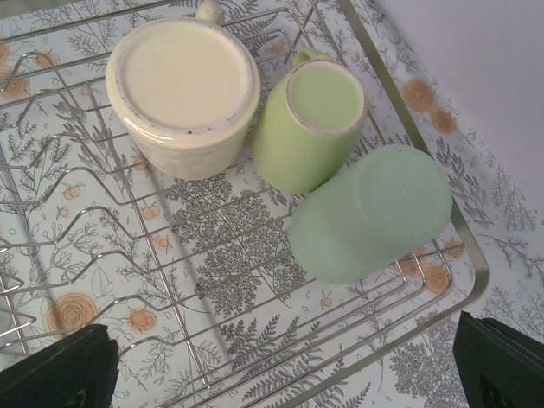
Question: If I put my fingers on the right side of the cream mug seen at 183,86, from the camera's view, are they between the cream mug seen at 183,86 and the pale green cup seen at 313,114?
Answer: Yes.

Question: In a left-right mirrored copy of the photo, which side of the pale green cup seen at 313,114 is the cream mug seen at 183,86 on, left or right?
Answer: Right.

